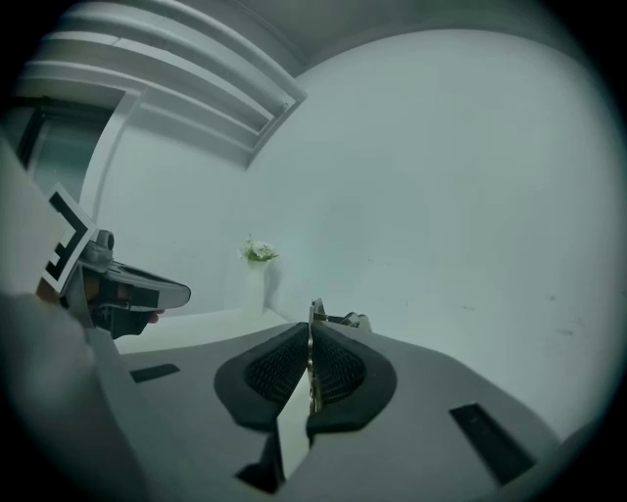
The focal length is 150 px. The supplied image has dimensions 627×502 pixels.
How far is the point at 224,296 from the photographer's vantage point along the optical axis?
1.016 metres

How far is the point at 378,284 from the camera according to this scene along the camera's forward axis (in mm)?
393

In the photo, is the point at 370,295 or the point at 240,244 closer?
the point at 370,295

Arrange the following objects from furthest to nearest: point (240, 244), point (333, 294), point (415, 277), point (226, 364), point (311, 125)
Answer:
point (240, 244)
point (311, 125)
point (333, 294)
point (415, 277)
point (226, 364)

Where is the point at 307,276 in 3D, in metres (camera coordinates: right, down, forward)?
(-0.026, 0.108, 0.550)

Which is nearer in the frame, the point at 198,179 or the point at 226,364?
the point at 226,364

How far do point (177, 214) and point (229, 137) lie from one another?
0.666m

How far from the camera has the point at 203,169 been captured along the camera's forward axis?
79.0 cm

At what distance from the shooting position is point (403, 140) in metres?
0.372

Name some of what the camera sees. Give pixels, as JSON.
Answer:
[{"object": "clip", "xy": [316, 311]}]

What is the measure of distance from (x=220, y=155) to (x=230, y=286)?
0.942 m

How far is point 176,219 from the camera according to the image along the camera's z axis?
2.373 ft

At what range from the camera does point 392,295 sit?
1.202 feet

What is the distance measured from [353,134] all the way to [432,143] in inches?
11.52

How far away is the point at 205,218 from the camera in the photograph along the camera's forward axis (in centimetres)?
86.3

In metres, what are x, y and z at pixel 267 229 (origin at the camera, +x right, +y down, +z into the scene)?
(-0.234, -0.093, 0.730)

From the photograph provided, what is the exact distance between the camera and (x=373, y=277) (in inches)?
15.92

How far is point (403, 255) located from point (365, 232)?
127 millimetres
